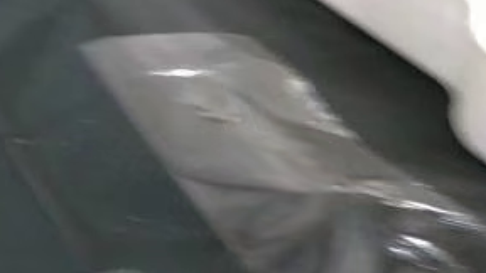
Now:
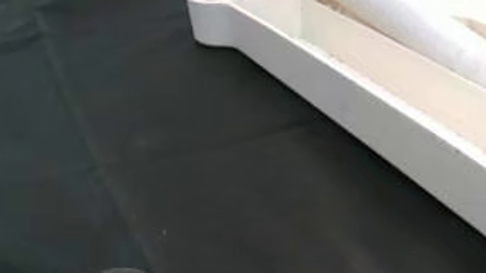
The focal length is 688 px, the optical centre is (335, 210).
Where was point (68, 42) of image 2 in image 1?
out of view
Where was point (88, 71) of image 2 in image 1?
out of view
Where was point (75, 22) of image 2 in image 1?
out of view
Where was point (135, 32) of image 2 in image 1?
out of view
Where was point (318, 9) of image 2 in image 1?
out of view
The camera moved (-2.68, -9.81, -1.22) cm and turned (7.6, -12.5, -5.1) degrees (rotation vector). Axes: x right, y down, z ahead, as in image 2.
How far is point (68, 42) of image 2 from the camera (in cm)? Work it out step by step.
Match in image 1: out of view, so can't triangulate
Depth ≈ 50.2 cm
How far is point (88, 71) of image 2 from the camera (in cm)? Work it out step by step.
Match in image 1: out of view, so can't triangulate
Depth ≈ 46.0 cm
